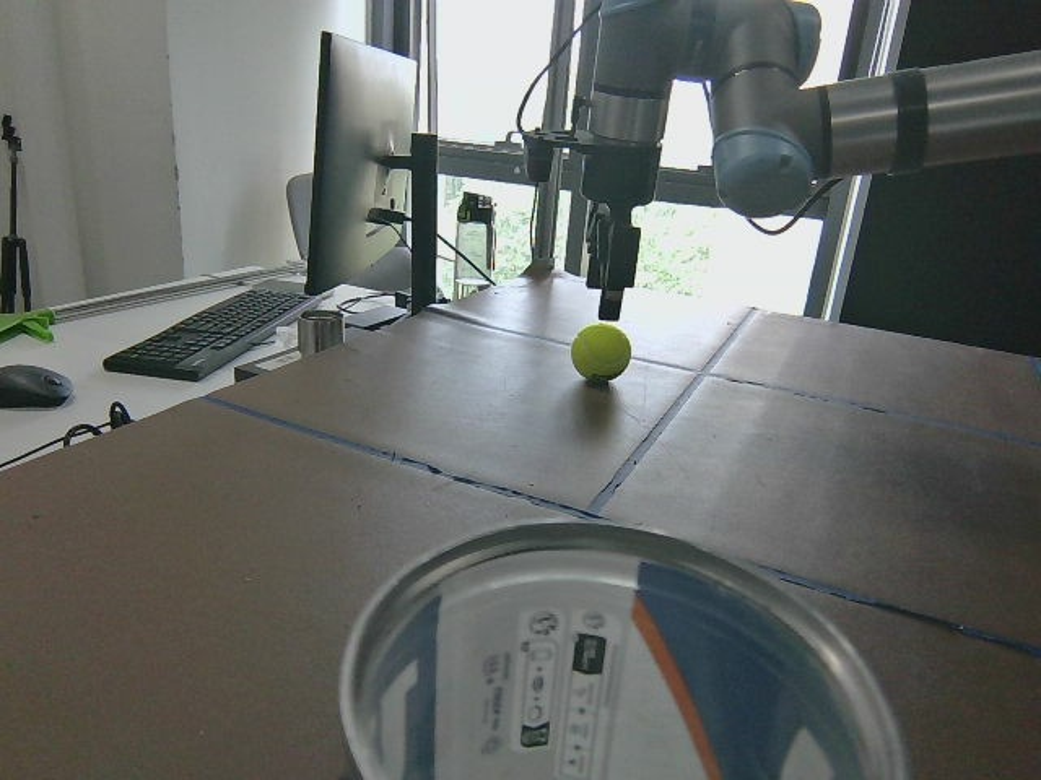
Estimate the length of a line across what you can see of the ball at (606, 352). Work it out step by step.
Actual span ≈ 6.5 cm
Edge pixels: (571, 352), (630, 352)
Span in pixels = 630 − 571 = 59 px
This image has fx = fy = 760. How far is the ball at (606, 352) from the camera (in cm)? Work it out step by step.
Depth = focal length × actual span / span in pixels = 760 × 6.5 / 59 = 83.7 cm
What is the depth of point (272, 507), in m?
0.552
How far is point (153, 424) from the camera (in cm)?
66.5
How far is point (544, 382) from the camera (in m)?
0.845
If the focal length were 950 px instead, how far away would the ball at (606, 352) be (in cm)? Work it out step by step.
Depth = focal length × actual span / span in pixels = 950 × 6.5 / 59 = 104.7 cm
